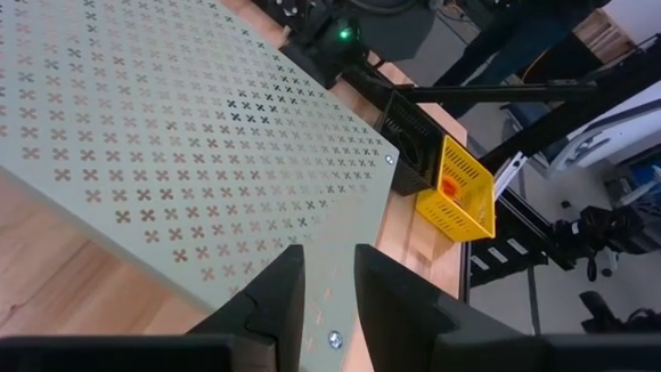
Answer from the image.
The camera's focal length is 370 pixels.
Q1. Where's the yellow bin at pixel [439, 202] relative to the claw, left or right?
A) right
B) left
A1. A) right

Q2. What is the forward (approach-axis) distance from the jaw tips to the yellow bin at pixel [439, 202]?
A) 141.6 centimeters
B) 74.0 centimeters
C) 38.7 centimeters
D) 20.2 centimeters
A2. C) 38.7 centimeters

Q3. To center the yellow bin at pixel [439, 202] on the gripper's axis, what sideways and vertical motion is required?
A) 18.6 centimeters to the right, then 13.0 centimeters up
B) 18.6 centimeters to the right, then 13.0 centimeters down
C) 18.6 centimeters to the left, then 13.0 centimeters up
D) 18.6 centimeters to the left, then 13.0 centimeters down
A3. B) 18.6 centimeters to the right, then 13.0 centimeters down

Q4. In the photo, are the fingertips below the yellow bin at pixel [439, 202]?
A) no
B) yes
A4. B) yes

